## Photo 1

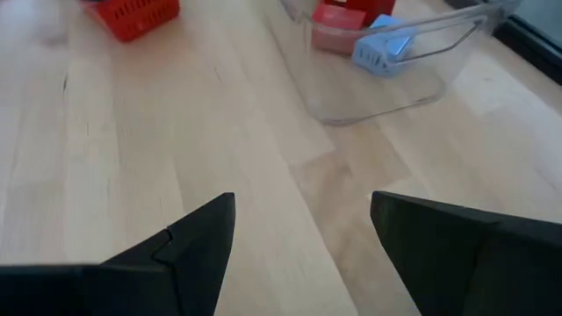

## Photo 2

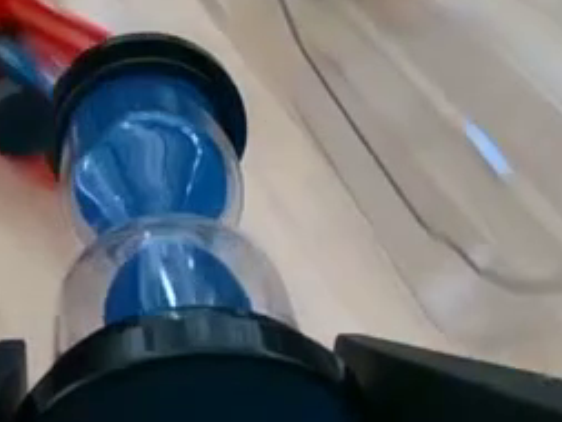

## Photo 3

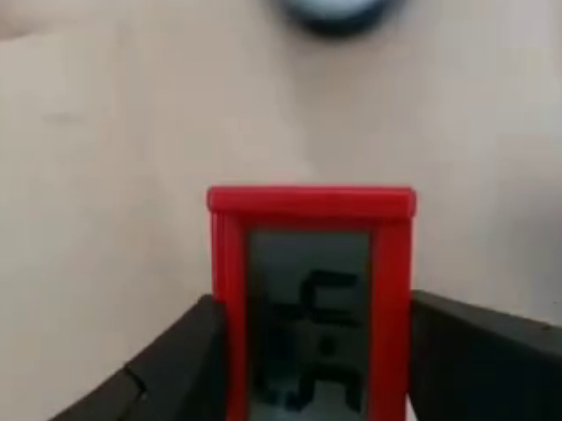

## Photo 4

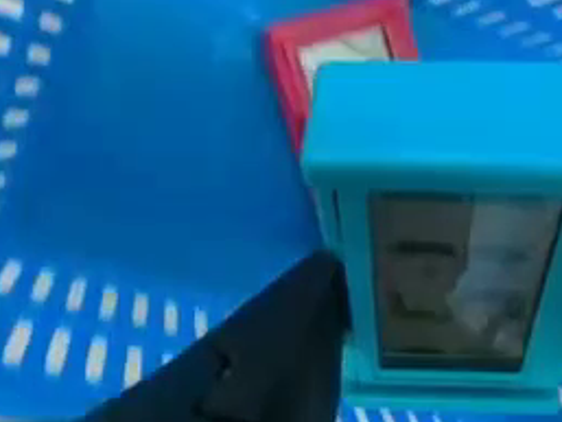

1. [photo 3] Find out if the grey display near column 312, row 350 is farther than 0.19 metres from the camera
no
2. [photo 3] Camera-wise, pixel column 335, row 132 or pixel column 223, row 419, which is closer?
That would be pixel column 223, row 419.
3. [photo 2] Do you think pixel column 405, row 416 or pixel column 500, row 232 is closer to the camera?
It's pixel column 405, row 416.
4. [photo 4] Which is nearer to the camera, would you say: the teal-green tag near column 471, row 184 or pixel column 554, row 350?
The teal-green tag near column 471, row 184, it seems.
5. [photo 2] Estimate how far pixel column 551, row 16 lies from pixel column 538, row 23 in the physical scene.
Looks like 0.011 metres.
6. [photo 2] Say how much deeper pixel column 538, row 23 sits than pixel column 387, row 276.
Pixel column 538, row 23 is farther by 0.095 metres.
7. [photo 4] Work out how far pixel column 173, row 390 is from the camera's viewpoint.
Pixel column 173, row 390 sits about 0.067 metres away.
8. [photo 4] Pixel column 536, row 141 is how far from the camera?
It's roughly 0.069 metres from the lens.
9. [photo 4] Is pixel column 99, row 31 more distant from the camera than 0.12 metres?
yes
